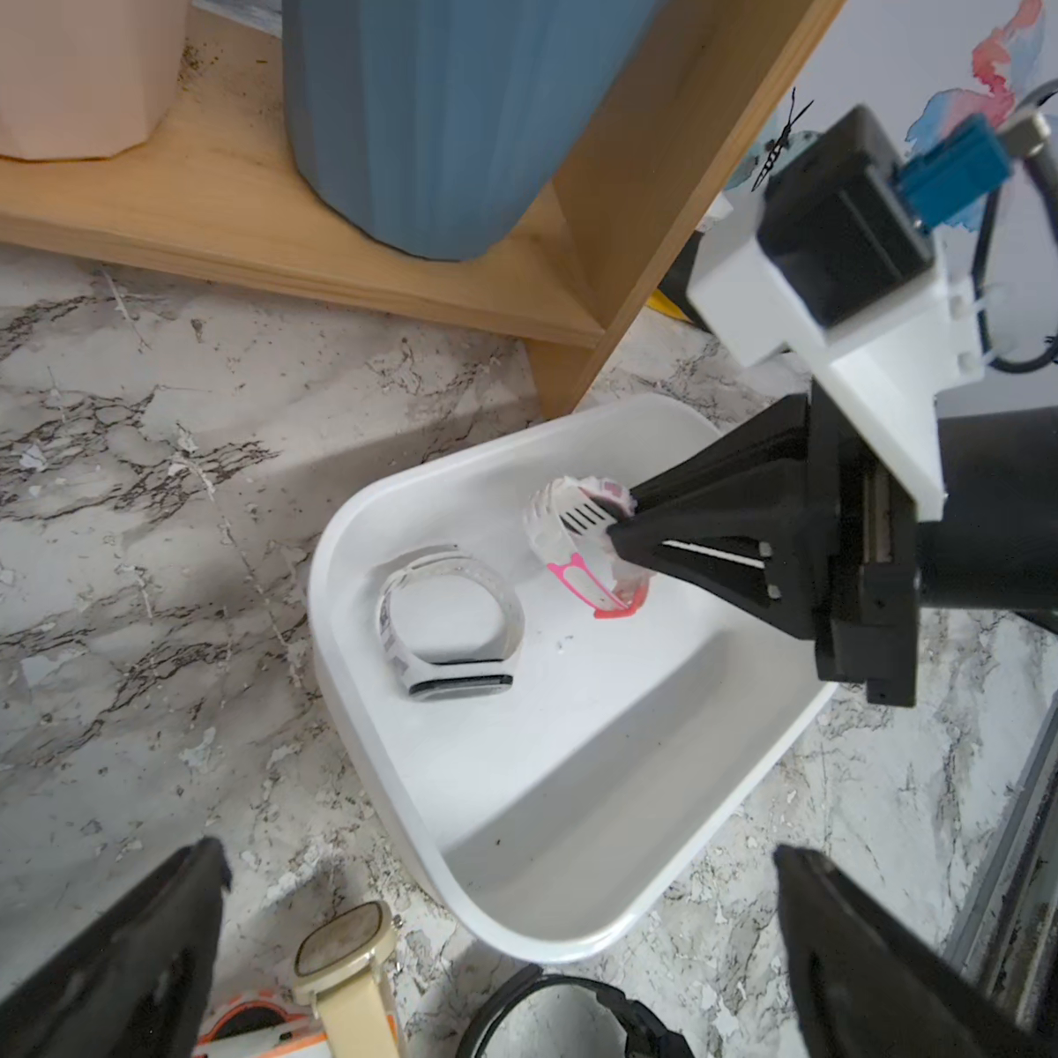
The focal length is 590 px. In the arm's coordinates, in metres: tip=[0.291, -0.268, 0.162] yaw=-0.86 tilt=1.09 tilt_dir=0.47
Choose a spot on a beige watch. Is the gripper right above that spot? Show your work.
Beige watch: at (342, 982)
Where the gripper would land: (320, 914)
Error right in the picture ~ 0.002 m
Error up in the picture ~ -0.018 m
Picture right, in the arm's axes = (cos(yaw), sin(yaw)) = (cos(-0.86), sin(-0.86)) = (0.652, -0.758)
Picture up, in the arm's axes = (-sin(yaw), cos(yaw)) = (0.758, 0.652)
Move = error right * picture right + error up * picture up = 0.002 * (0.652, -0.758) + (-0.018) * (0.758, 0.652) = (-0.012, -0.013) m
New position = tip + move = (0.291, -0.268) + (-0.012, -0.013) = (0.279, -0.281) m
Distance to move = sqrt((-0.012)**2 + (-0.013)**2) = 0.018 m
Lined up (within 0.02 m)? 0.018 < 0.02, so yes
